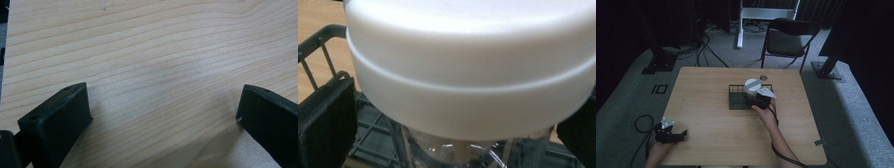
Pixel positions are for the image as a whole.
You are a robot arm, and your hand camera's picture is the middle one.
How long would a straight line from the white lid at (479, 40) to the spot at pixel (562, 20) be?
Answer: Close to 1.8 cm.
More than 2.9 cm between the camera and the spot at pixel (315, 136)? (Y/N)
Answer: Y.
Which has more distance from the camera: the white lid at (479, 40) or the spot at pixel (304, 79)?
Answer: The spot at pixel (304, 79) is farther.
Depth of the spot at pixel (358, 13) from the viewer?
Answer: Approximately 6.0 cm.
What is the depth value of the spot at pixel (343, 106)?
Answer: The spot at pixel (343, 106) sits about 7.8 cm away.
